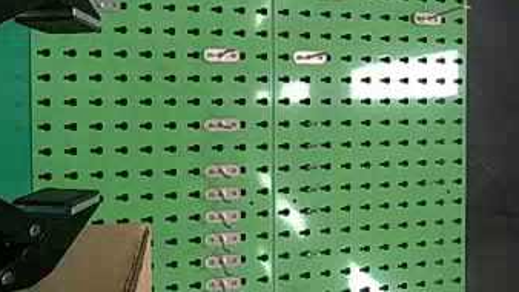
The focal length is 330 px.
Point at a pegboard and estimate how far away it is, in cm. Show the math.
Position in the image: (272, 77)
Opposite edges: (33, 107), (464, 107)
Size in pixels = 464 - 33 = 431 px
Actual size ≈ 109.1 cm
Distance = focal length · actual size / size in pixels = 330 · 109.1 / 431 = 83.5 cm
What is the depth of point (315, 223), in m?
0.846
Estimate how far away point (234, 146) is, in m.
0.810
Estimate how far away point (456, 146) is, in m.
0.903
